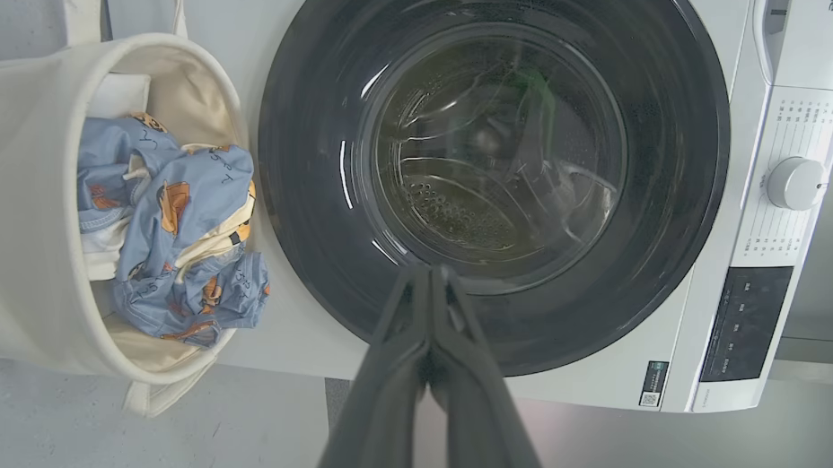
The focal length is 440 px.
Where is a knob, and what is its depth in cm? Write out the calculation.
Pixel: (796, 187)
Edge pixels: (791, 209), (802, 158)
Apparent size = sqrt((802 - 791)^2 + (209 - 158)^2) = 52 px
Physical size ≈ 5.6 cm
Distance = focal length * physical size / apparent size = 440 * 5.6 / 52 = 47.4 cm
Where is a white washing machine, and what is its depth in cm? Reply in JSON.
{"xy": [545, 87], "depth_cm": 48.8}
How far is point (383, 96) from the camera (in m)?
0.506
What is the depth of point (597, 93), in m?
0.473
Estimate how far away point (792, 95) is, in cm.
45.7
